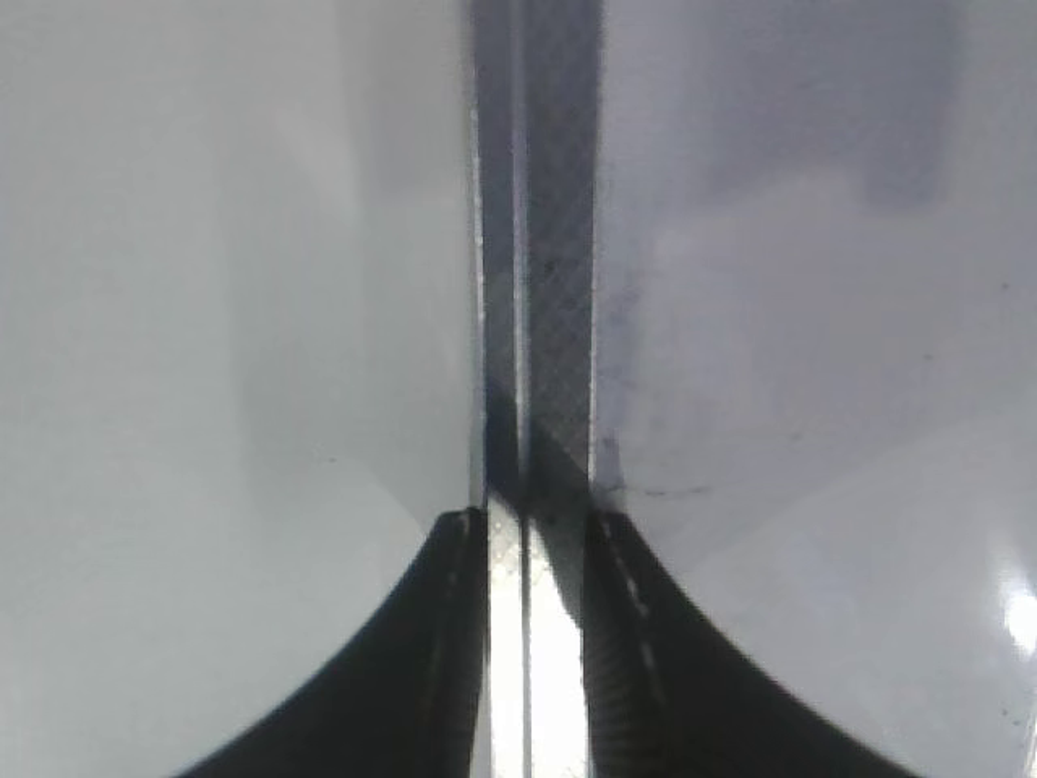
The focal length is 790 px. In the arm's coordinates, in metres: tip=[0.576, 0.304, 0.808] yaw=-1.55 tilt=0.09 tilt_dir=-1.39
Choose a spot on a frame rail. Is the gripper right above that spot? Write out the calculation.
Frame rail: at (535, 242)
Where the gripper would land: (532, 566)
Gap right in the picture ≈ 0.000 m
Gap up in the picture ≈ 0.050 m
Picture right, in the arm's axes = (cos(yaw), sin(yaw)) = (cos(-1.55), sin(-1.55)) = (0.021, -1.000)
Picture up, in the arm's axes = (-sin(yaw), cos(yaw)) = (1.000, 0.021)
Move = gap right · picture right + gap up · picture up = 0.000 · (0.021, -1.000) + 0.050 · (1.000, 0.021) = (0.050, 0.001) m
Target = tip + move = (0.576, 0.304) + (0.050, 0.001) = (0.626, 0.305) m
Distance to move = √(0.050² + 0.001²) = 0.050 m
Lined up (within 0.02 m)? 0.050 ≥ 0.02, so no
